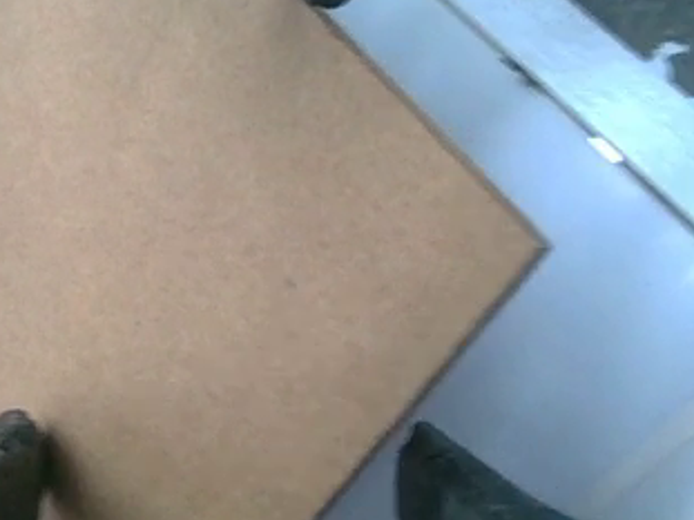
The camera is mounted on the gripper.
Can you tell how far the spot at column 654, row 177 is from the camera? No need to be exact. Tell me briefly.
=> 19 centimetres, roughly.
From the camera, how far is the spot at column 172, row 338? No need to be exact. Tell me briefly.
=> Looks like 13 centimetres.
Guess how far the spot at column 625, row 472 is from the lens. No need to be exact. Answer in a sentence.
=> It's about 18 centimetres away.
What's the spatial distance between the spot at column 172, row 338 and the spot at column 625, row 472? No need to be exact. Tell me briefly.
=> roughly 10 centimetres
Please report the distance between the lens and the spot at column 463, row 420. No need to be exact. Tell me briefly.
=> Maybe 20 centimetres.
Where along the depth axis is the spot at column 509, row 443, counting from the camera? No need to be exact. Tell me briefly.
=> 19 centimetres, roughly.
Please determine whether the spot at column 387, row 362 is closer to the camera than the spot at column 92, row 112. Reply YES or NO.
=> YES.
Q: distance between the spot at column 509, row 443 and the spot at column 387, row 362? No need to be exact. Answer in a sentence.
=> I get 10 centimetres.
